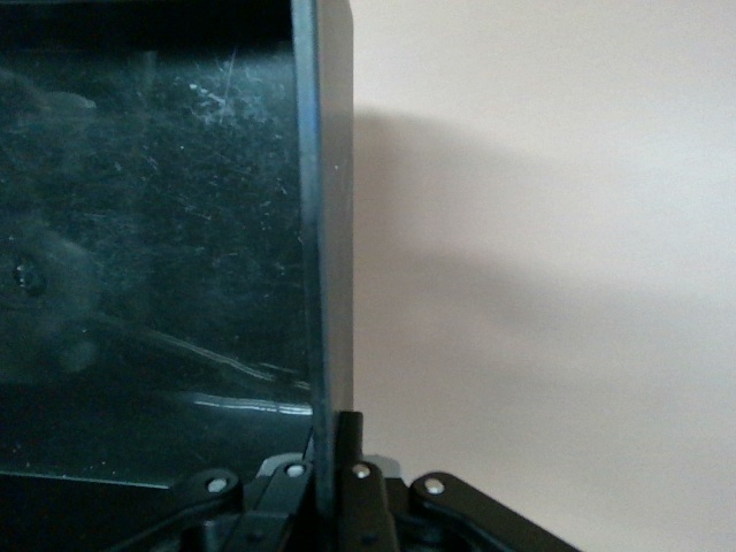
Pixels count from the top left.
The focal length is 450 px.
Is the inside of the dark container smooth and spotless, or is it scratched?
It is scratched, with many fine pale marks on its surface.
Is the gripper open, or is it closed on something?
Closed on the container's edge
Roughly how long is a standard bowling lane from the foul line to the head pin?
About 18 metres (60 feet)
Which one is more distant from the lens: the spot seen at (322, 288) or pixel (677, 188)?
Pixel (677, 188).
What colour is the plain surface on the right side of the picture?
It is a pale, pinkish off-white.
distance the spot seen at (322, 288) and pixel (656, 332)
28.7 cm.
